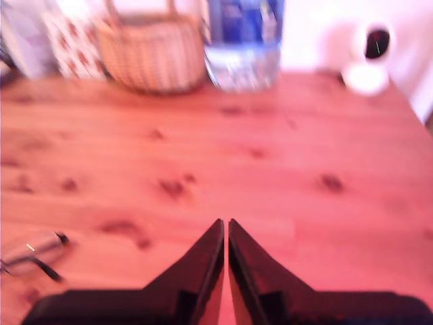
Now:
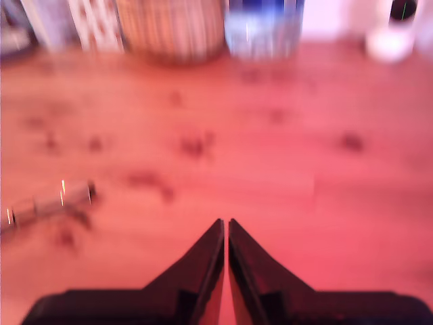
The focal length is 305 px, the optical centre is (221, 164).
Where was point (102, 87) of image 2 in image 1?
[79, 119]
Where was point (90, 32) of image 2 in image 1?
[70, 60]
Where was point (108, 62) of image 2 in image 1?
[87, 91]
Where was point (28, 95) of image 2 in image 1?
[0, 128]
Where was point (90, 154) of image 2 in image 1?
[63, 197]
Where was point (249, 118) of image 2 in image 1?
[230, 155]
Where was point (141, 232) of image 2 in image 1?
hidden
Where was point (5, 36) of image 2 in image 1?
out of view
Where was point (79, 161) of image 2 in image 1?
[51, 205]
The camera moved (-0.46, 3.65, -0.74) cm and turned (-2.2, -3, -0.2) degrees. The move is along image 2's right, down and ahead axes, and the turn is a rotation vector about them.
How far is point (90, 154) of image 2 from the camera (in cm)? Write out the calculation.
Match in image 1: (63, 197)
Lens distortion: small
Corrected for the turn = (63, 197) rotated by (2.2, 3, 0.2) degrees = (83, 184)
Shift in y = 184 - 154 = 30 px
Pixels from centre = 184 - 164 = 20 px
Depth = (focal length * move down - pixels from centre * move ahead) / shift = (305 * 3.65 - 20 * (-0.74)) / 30 = (1113.25 - (-14.8)) / 30 = 1128.05 / 30 = 37.6 cm
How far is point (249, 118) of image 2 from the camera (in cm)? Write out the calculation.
Match in image 1: (230, 155)
Lens distortion: small
Corrected for the turn = (230, 155) rotated by (2.2, 3, 0.2) degrees = (246, 143)
Shift in y = 143 - 118 = 25 px
Pixels from centre = 143 - 164 = -21 px
Depth = (focal length * move down - pixels from centre * move ahead) / shift = (305 * 3.65 - (-21) * (-0.74)) / 25 = (1113.25 - 15.54) / 25 = 1097.71 / 25 = 43.9 cm
